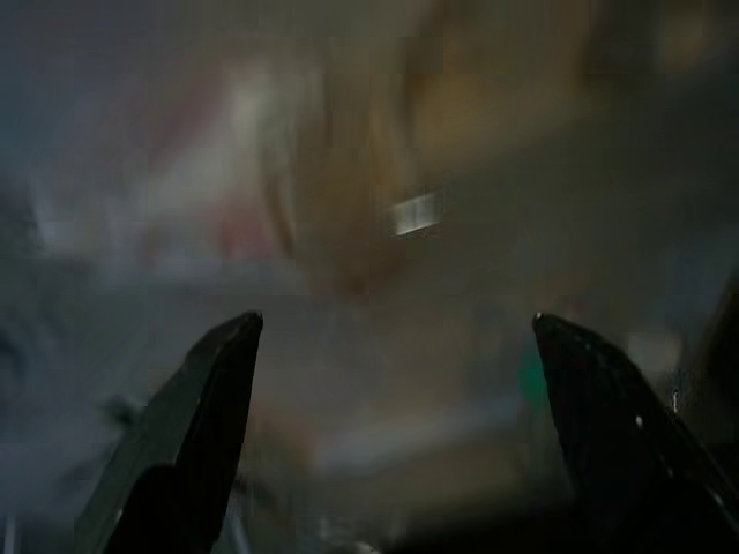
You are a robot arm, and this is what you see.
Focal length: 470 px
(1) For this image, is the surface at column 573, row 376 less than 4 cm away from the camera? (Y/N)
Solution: N.
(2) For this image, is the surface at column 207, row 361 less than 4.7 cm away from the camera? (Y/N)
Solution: N.
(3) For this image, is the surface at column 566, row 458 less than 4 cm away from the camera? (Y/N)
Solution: N.
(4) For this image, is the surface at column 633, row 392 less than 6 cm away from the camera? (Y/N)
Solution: N.
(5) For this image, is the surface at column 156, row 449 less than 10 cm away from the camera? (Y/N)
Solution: Y.
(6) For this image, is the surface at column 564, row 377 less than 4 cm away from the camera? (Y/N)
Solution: N.
